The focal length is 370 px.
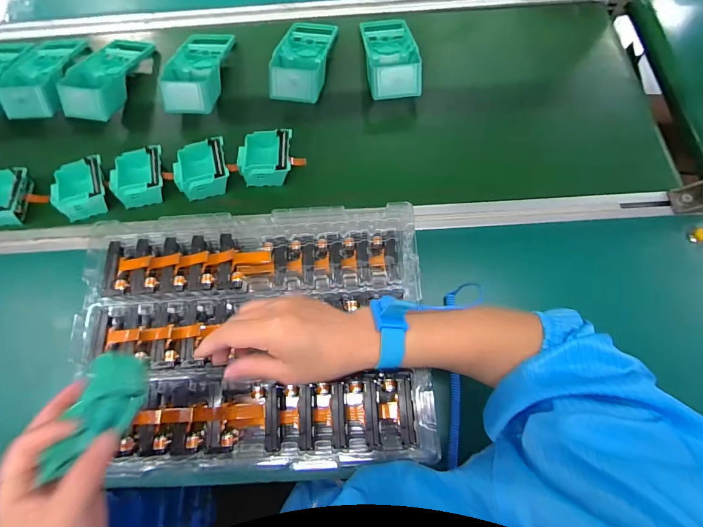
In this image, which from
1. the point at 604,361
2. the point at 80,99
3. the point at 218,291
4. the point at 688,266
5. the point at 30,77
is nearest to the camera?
the point at 604,361

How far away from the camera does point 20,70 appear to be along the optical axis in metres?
0.643

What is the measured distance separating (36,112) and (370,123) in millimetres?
536

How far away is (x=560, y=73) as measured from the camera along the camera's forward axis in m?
0.765

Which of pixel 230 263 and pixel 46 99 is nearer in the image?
pixel 230 263

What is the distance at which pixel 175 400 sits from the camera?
376mm

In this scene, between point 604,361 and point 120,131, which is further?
point 120,131

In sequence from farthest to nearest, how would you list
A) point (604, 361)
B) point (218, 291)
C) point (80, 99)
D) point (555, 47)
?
point (555, 47) → point (80, 99) → point (218, 291) → point (604, 361)

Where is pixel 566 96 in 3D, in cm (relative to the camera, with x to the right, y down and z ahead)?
(43.7, -33.9, 75.5)

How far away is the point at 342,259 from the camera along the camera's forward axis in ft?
1.463

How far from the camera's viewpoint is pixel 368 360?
298 millimetres

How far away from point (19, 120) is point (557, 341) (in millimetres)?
838

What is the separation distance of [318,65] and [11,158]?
56.4 cm

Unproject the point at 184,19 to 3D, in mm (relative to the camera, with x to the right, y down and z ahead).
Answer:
(-322, -471, 716)

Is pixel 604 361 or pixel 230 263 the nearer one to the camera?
pixel 604 361

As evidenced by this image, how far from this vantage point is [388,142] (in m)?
0.632

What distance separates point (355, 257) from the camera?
0.446 metres

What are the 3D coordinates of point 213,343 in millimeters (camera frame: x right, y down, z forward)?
(-109, 63, 293)

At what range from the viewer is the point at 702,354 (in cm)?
53.0

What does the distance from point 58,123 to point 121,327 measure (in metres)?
0.431

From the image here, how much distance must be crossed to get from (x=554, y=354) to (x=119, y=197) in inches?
22.92

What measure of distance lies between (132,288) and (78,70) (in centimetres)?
44.9

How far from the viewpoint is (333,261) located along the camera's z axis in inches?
17.50
